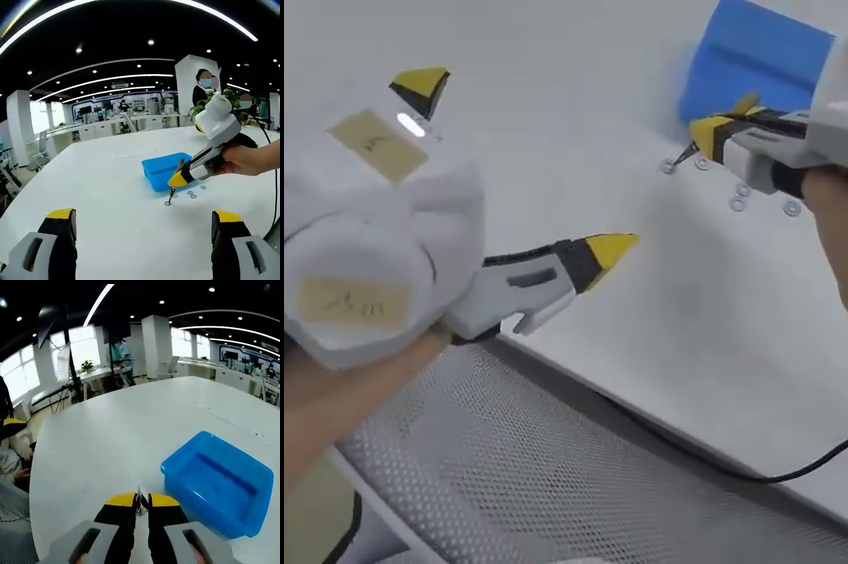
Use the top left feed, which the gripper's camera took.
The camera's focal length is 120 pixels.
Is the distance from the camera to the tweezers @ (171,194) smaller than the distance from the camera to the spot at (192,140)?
yes
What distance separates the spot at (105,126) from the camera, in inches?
102.9 in
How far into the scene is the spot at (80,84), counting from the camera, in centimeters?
399.9 cm
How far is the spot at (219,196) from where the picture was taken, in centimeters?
25.1 cm
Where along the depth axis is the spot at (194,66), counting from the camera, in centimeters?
243.4 cm
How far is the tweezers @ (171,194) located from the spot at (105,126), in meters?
2.532 m
